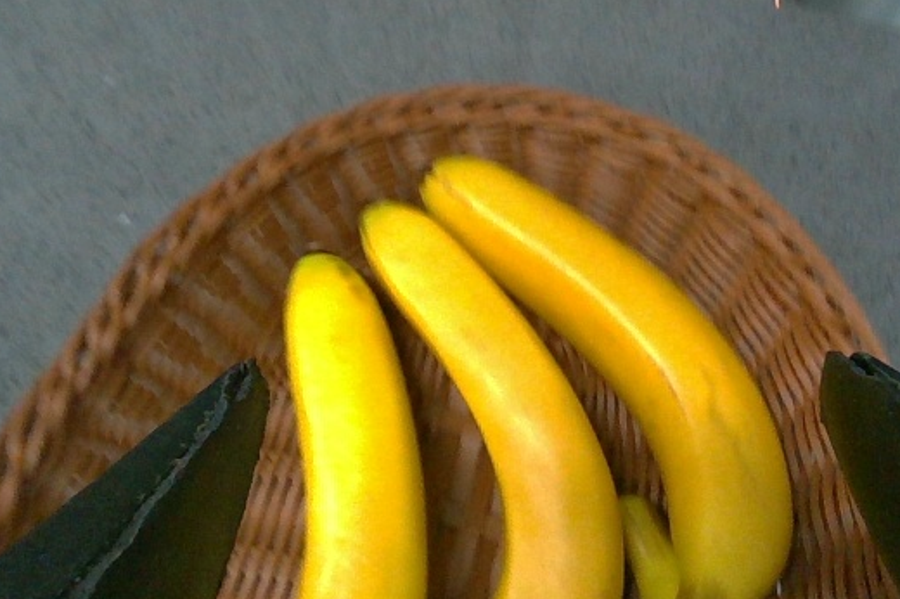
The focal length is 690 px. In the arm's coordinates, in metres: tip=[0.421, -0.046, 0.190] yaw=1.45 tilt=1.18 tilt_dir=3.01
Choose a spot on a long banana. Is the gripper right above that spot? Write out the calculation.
Long banana: pixel (364, 575)
Where the gripper would land: (471, 584)
Offset right in the picture ~ -0.033 m
Offset up in the picture ~ -0.005 m
Picture right, in the arm's axes = (cos(yaw), sin(yaw)) = (cos(1.45), sin(1.45)) = (0.121, 0.993)
Picture up, in the arm's axes = (-sin(yaw), cos(yaw)) = (-0.993, 0.121)
Move = offset right * picture right + offset up * picture up = -0.033 * (0.121, 0.993) + (-0.005) * (-0.993, 0.121) = (0.001, -0.033) m
Goal = tip + move = (0.421, -0.046) + (0.001, -0.033) = (0.422, -0.079) m
Distance to move = sqrt(0.001**2 + (-0.033)**2) = 0.033 m
Lined up (within 0.02 m)? 0.033 >= 0.02, so no
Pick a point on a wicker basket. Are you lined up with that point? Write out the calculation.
Wicker basket: pixel (191, 307)
Where the gripper would land: (471, 584)
Offset right in the picture ~ -0.101 m
Offset up in the picture ~ 0.078 m
Picture right, in the arm's axes = (cos(yaw), sin(yaw)) = (cos(1.45), sin(1.45)) = (0.121, 0.993)
Picture up, in the arm's axes = (-sin(yaw), cos(yaw)) = (-0.993, 0.121)
Move = offset right * picture right + offset up * picture up = -0.101 * (0.121, 0.993) + 0.078 * (-0.993, 0.121) = (-0.090, -0.091) m
Goal = tip + move = (0.421, -0.046) + (-0.090, -0.091) = (0.331, -0.137) m
Distance to move = sqrt((-0.090)**2 + (-0.091)**2) = 0.128 m
Lined up (within 0.02 m)? 0.128 >= 0.02, so no
